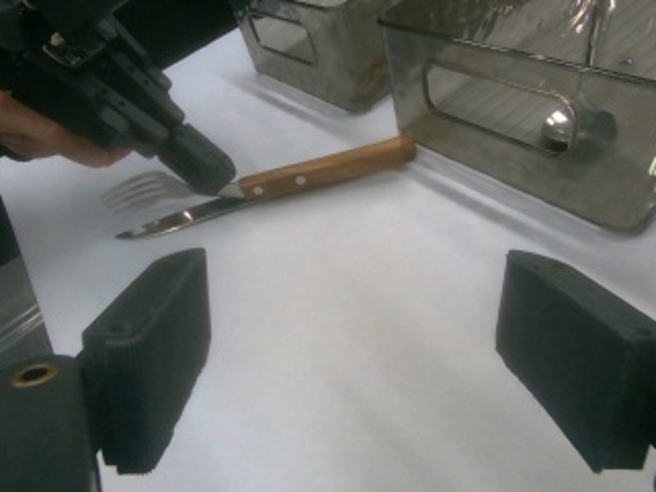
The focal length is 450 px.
> Estimate the distance between the camera and the knife seen at (175, 218).
29.1 centimeters.
> Estimate the distance between the camera and the fork seen at (136, 189).
32.5 centimeters.
> Estimate the distance between the camera and the surface at (39, 197).
35.3 centimeters.
> Estimate the distance between the camera and the surface at (406, 345).
19.6 centimeters.
